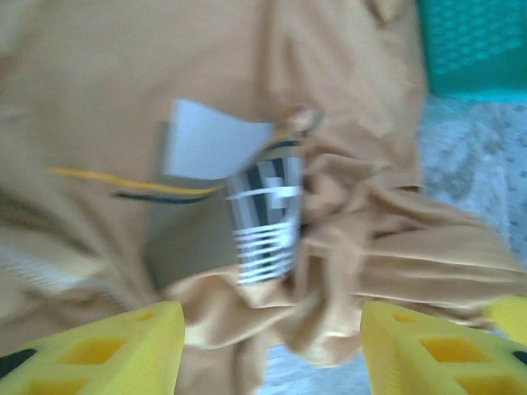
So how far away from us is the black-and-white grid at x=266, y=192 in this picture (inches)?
5.8 inches.
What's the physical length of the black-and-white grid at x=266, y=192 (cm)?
5.5 centimetres.
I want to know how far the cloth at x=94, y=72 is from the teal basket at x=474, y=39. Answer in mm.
334 millimetres.
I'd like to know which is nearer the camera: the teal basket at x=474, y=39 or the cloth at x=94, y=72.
The cloth.
